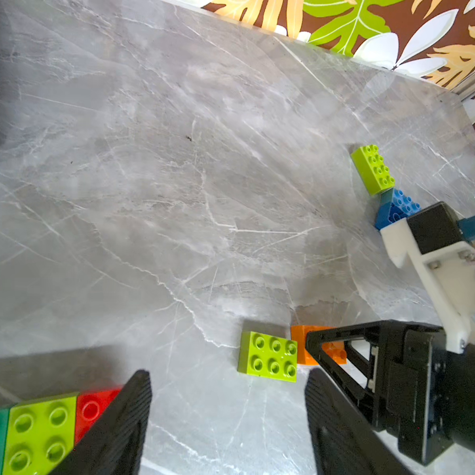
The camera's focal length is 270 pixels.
Say right or left: where are the gripper jaws relative to the orange lego brick at (305, 358) in the photo?
Left.
Going from the lime brick at (268, 353) to the orange lego brick at (305, 358), what are the camera-frame left/right, up/down and forward/back distances?
Right: 0.035m, down: 0.009m, forward: 0.011m.
